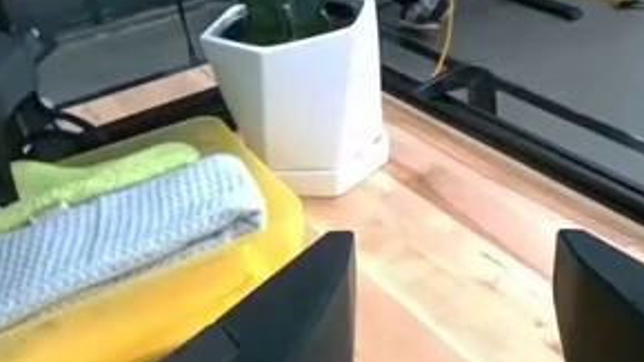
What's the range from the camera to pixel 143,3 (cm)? 366.2 cm
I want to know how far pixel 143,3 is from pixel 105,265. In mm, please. 3433 mm
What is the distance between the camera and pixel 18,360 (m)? 0.429 m
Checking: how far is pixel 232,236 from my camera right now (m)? 0.474 m
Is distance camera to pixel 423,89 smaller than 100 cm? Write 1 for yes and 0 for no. 1
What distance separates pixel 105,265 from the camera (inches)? 17.7 in
